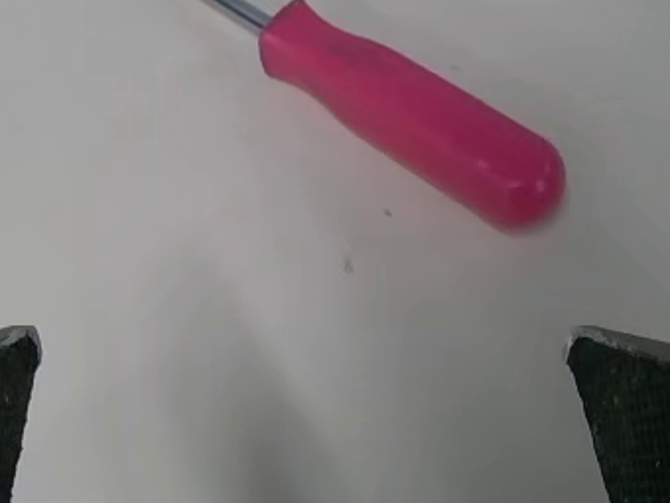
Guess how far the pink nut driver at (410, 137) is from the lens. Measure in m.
0.187

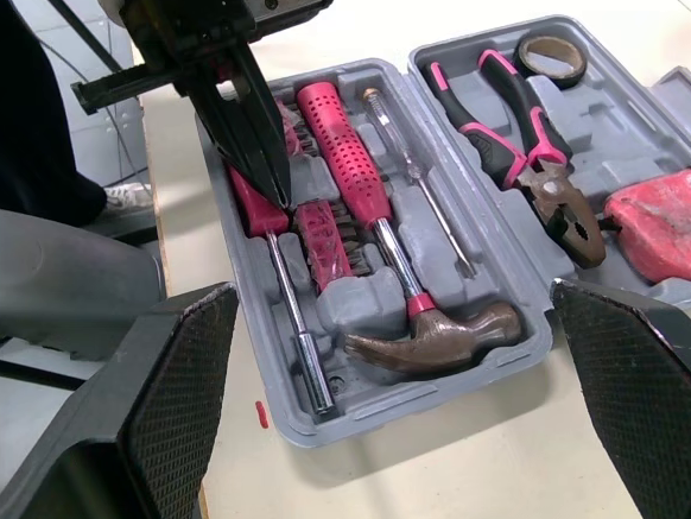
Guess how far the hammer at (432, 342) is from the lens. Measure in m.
0.193

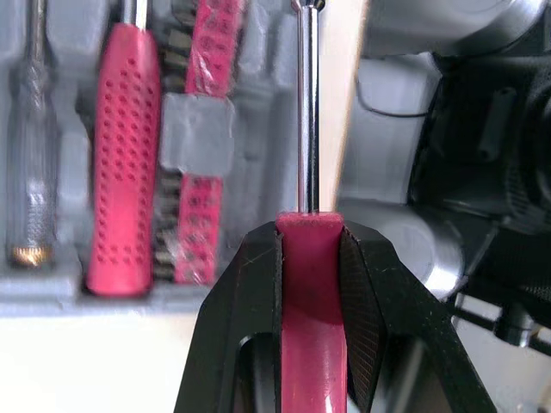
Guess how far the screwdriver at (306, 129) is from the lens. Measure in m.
0.091

